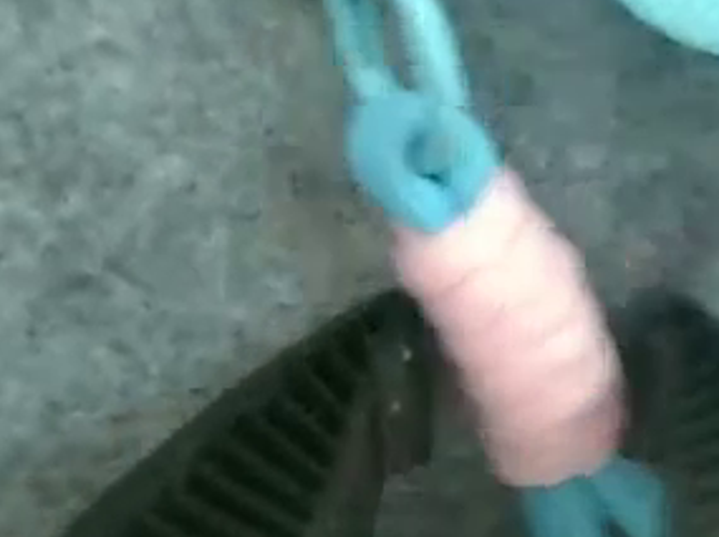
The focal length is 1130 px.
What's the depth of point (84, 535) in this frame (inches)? Looks like 3.9in.
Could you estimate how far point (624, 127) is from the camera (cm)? Around 10.6cm.
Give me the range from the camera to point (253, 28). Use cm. The depth is 10.4cm.
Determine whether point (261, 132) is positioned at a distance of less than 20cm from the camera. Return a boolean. true
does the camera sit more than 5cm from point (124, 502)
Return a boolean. true
